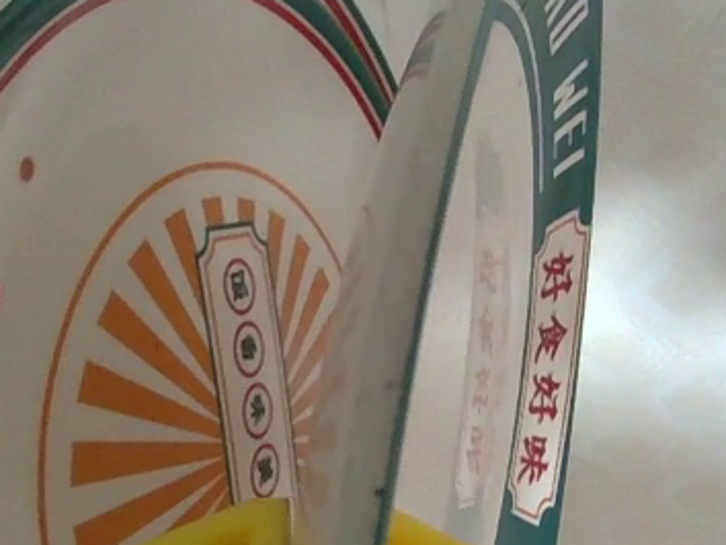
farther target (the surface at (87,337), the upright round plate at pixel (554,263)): The upright round plate at pixel (554,263).
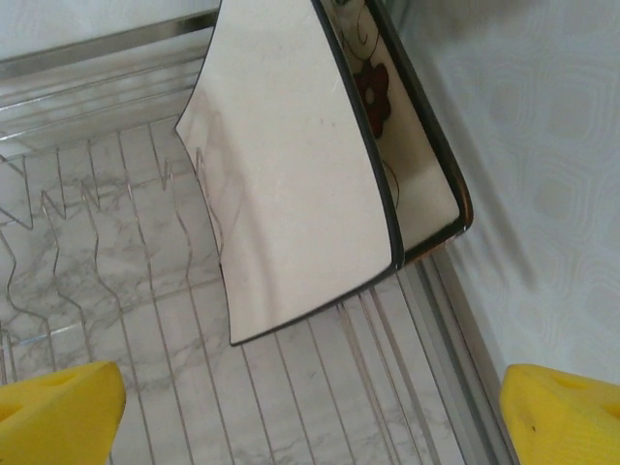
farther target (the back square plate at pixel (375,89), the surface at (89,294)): The surface at (89,294).
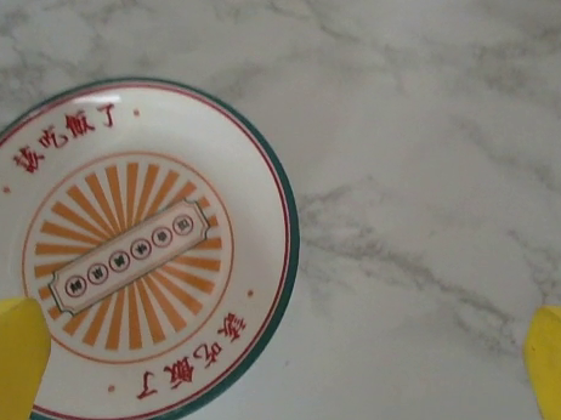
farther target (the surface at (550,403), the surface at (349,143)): The surface at (349,143).
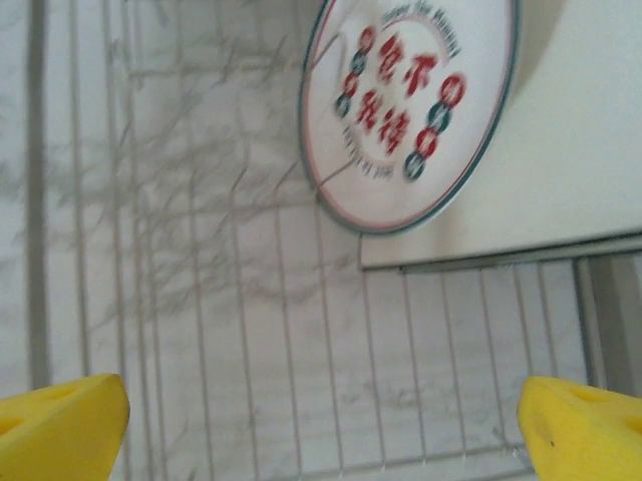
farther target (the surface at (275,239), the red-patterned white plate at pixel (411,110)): The surface at (275,239).
